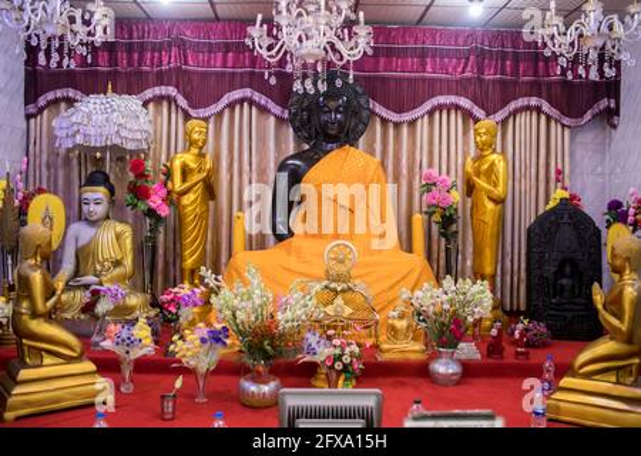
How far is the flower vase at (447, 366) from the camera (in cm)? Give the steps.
Edge pixels: (445, 348), (445, 385)
Actual size ≈ 23.4 cm
Size in pixels = 385 − 348 = 37 px
Focal length ≈ 630 px
Distance from the camera = focal length × actual size / size in pixels = 630 × 23.4 / 37 = 398.4 cm
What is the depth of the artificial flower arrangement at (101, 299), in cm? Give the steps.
Edge pixels: (86, 294), (126, 294)
Actual size ≈ 28.3 cm
Size in pixels = 126 − 86 = 40 px
Distance from the camera = focal length × actual size / size in pixels = 630 × 28.3 / 40 = 445.7 cm
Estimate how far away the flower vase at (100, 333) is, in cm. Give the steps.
Edge pixels: (106, 315), (95, 347)
Actual size ≈ 24.7 cm
Size in pixels = √((106 − 95)² + (347 − 315)²) = 34 px
Distance from the camera = focal length × actual size / size in pixels = 630 × 24.7 / 34 = 457.7 cm
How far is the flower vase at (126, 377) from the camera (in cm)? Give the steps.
Edge pixels: (127, 357), (126, 394)
Actual size ≈ 21.8 cm
Size in pixels = √((127 − 126)² + (394 − 357)²) = 37 px
Distance from the camera = focal length × actual size / size in pixels = 630 × 21.8 / 37 = 371.2 cm
